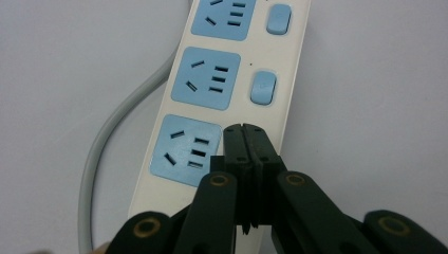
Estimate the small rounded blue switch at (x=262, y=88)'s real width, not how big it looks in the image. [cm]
1.1 cm, roughly.

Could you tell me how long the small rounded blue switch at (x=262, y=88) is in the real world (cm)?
1.9 cm, roughly.

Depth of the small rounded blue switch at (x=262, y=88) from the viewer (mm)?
122 mm, roughly.

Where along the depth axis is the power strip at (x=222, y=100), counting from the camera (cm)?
Somewhere near 12.5 cm.

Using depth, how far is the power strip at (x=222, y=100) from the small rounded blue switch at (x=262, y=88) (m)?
That's roughly 0.022 m.

